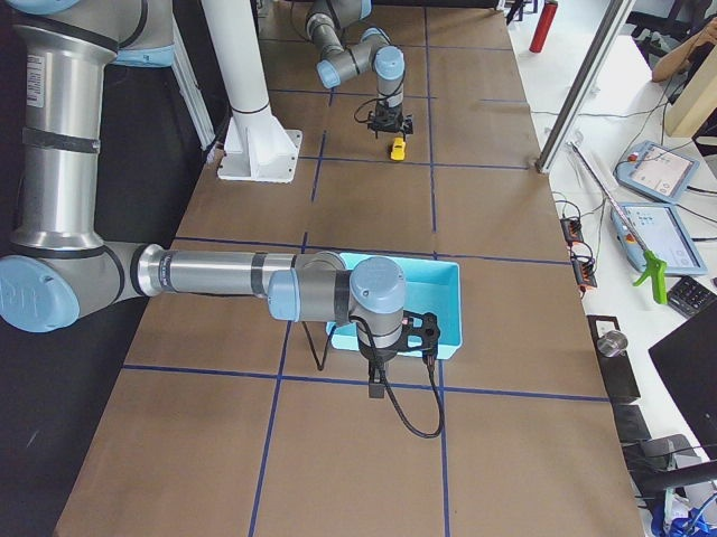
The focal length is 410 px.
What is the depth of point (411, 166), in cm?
145.6
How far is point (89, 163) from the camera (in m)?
0.589
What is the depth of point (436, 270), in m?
1.130
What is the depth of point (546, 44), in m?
2.114
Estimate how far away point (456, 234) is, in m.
1.283
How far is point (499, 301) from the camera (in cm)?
114.9
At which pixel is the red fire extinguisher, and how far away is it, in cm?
(545, 20), 198.4 cm
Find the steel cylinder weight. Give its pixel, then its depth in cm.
(612, 344), 108.4 cm
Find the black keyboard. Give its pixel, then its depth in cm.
(688, 297), 125.6 cm
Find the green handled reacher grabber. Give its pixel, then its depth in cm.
(655, 267), 123.1 cm
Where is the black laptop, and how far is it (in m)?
(686, 359), 0.904 m
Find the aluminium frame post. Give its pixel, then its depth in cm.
(573, 114), 124.5 cm
